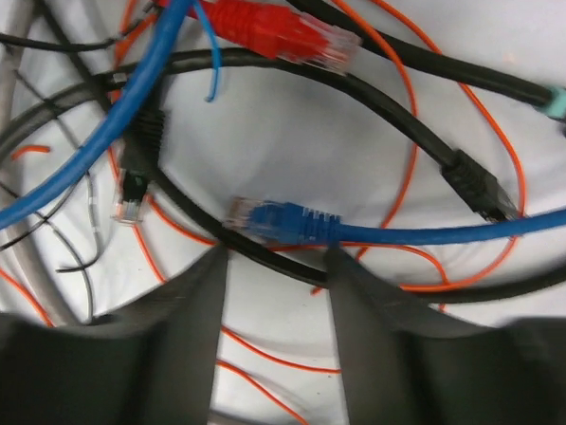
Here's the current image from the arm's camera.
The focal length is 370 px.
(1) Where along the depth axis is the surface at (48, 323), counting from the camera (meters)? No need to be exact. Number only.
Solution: 0.16
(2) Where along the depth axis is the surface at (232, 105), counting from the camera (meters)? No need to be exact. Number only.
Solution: 0.13
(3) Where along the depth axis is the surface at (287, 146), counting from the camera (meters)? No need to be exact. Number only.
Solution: 0.14
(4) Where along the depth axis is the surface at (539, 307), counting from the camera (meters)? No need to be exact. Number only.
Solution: 0.16
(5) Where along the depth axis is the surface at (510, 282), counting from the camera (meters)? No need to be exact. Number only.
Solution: 0.16
